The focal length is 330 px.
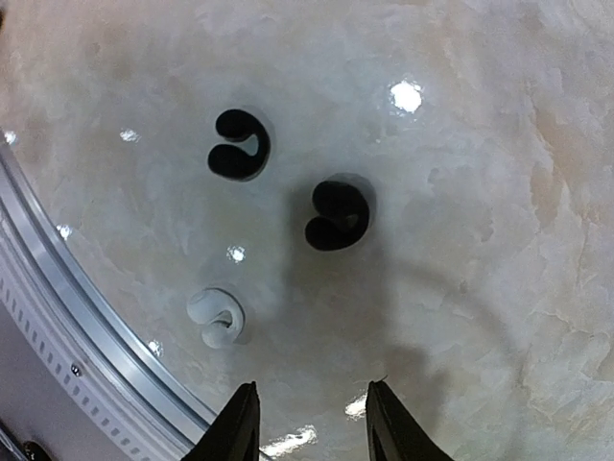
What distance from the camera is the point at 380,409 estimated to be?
0.074 m

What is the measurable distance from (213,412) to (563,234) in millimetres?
199

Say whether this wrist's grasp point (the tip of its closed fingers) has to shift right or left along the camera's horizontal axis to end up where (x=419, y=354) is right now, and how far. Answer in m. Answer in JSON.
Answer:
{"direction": "right", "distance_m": 0.048}

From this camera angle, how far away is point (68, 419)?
0.692ft

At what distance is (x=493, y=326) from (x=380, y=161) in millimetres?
86

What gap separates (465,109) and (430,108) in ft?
0.046

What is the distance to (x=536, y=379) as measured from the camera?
12.3 centimetres

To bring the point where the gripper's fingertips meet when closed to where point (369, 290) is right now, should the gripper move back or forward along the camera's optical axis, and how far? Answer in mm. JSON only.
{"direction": "forward", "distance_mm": 37}

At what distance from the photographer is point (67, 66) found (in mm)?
137

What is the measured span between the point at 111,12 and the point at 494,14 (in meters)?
0.184

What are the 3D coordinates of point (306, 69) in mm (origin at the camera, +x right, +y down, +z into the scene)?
(-1, -62, 117)

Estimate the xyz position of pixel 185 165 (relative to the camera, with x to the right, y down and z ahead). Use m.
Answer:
(-0.054, -0.028, 0.135)

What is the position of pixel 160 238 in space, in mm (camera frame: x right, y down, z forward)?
(-70, 4, 145)

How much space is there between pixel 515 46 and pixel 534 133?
3.6cm

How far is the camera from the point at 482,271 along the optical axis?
119 mm

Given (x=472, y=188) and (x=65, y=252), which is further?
(x=65, y=252)

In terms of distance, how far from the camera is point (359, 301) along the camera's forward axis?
0.433 ft

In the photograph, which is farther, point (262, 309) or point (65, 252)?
point (65, 252)

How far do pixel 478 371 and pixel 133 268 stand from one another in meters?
0.176

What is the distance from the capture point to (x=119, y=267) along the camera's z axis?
15.4 centimetres

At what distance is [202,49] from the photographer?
0.122m

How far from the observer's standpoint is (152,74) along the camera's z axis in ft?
0.423

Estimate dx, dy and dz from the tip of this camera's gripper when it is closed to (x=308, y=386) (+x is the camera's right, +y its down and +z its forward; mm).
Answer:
(-1, 23, 53)

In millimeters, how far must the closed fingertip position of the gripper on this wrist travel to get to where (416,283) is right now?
62

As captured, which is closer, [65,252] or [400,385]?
[400,385]
